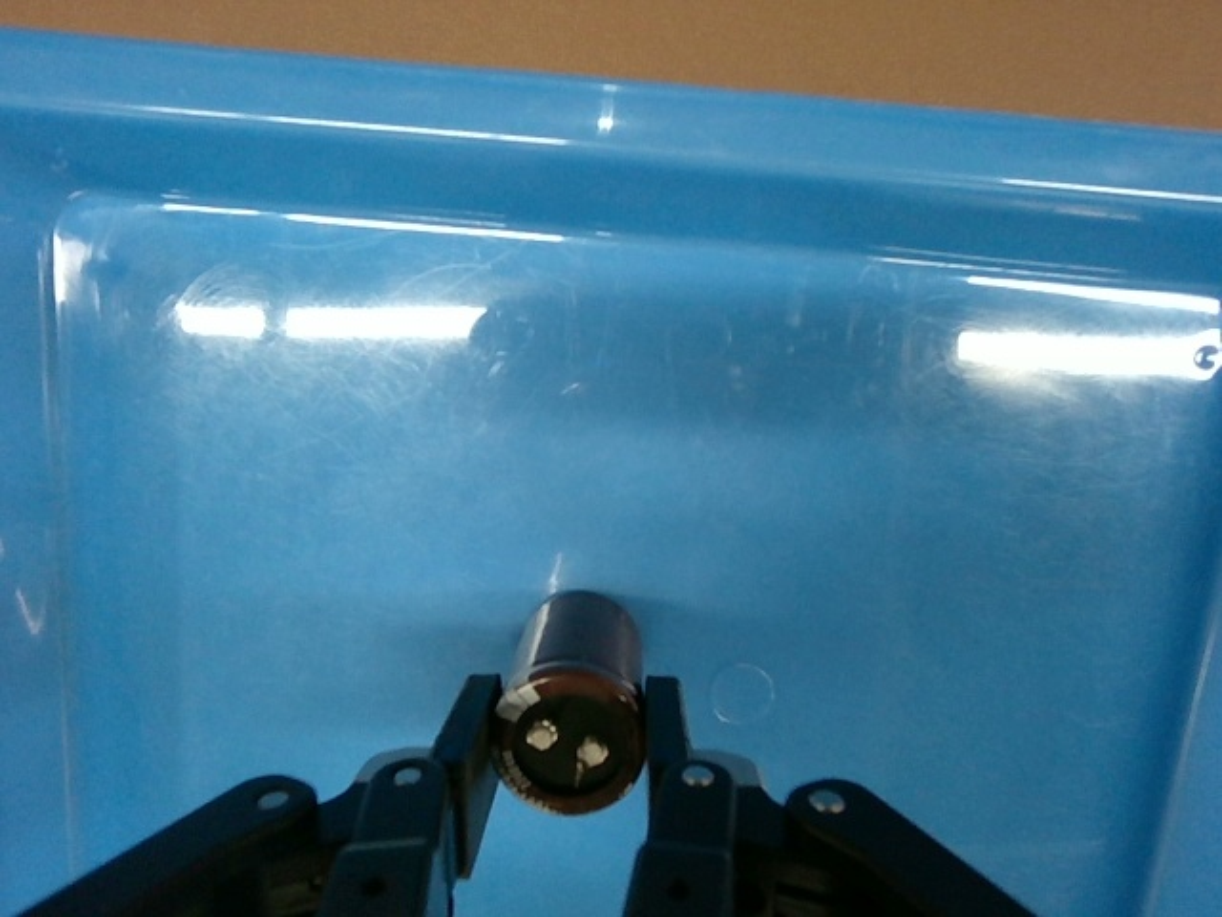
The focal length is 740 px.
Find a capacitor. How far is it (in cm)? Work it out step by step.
Pixel: (566, 725)
Edges: (499, 702), (640, 702)
Apparent size = 640 - 499 = 141 px
Actual size: about 2.7 cm
Depth = focal length * actual size / apparent size = 740 * 2.7 / 141 = 14.2 cm
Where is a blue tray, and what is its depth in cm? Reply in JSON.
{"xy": [384, 354], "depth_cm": 17.5}
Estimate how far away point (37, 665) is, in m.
0.184
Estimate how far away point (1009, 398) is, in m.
0.176
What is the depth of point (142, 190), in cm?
16.7
